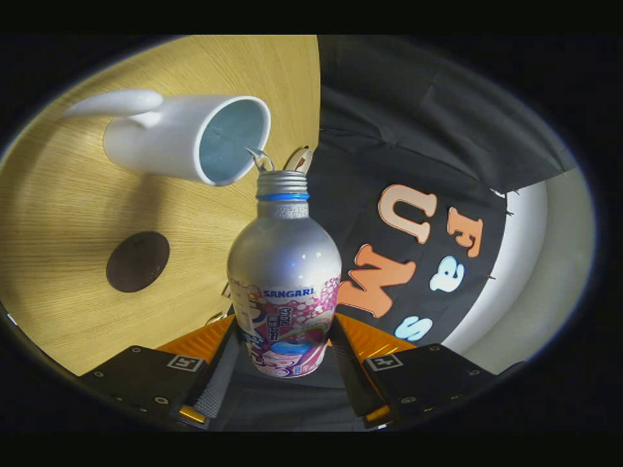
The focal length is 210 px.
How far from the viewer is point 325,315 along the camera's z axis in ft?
0.382

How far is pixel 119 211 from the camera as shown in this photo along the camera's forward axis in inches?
5.46

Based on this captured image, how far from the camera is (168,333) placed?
0.998ft

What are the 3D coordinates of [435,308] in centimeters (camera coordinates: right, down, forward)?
(65.4, 42.4, 85.8)

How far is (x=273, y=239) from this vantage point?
10.3cm

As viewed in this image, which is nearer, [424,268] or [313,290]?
[313,290]

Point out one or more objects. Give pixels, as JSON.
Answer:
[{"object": "round wood-grain bench", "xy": [73, 201]}]

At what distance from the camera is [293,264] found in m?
0.099

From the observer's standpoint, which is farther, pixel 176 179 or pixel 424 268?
pixel 424 268

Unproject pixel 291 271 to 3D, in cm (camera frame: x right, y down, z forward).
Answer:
(-0.9, 2.1, 9.9)

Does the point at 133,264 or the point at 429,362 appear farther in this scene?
the point at 133,264

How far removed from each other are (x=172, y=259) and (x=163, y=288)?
0.061 meters

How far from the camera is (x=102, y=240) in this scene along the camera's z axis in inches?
4.92

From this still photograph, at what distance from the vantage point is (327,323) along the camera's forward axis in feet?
0.400

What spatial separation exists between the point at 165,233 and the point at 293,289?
226 millimetres

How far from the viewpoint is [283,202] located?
10.8 centimetres

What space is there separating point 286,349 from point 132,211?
0.688 feet
